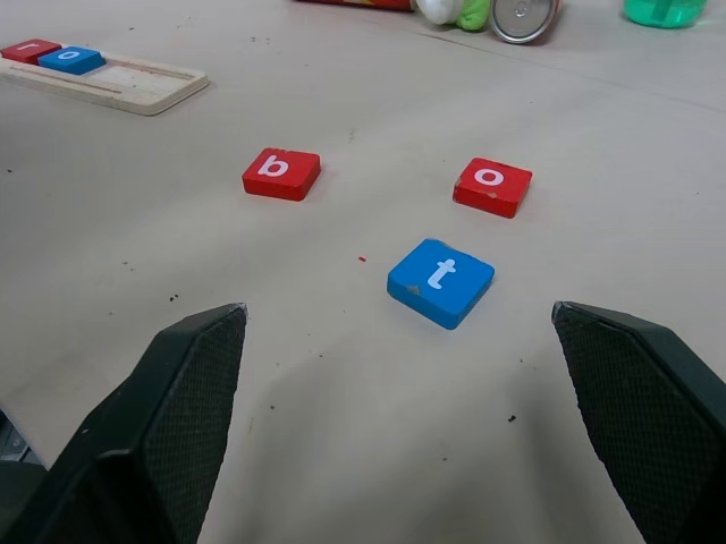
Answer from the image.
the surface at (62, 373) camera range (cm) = 13.6
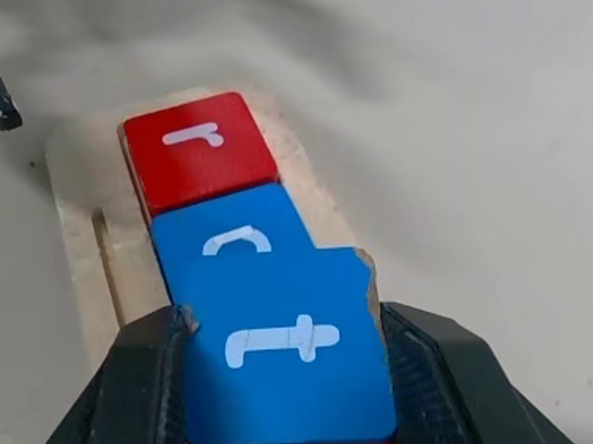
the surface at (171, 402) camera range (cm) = 7.3
